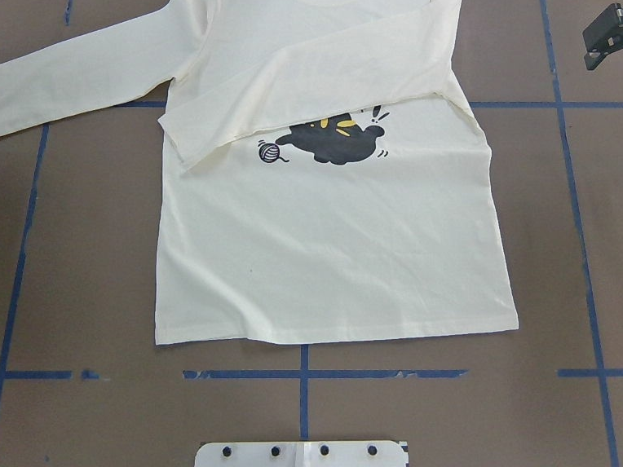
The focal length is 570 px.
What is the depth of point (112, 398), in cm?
74.2
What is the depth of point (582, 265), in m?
0.815
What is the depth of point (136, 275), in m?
0.799
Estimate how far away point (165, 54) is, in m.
0.926
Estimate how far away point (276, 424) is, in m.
0.735
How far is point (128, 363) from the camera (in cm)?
76.0
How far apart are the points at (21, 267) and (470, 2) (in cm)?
81.7
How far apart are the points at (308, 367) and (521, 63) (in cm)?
58.3
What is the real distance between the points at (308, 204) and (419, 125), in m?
0.216
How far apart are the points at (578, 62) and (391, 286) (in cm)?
49.0
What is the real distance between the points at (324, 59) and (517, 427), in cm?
60.2
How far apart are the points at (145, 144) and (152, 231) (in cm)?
13.8
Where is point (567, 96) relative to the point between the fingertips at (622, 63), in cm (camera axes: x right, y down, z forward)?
0.4, 1.9, 17.5
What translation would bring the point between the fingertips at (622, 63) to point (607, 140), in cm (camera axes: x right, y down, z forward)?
5.7, 9.1, 15.3
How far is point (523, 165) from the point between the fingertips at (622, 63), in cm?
20.2
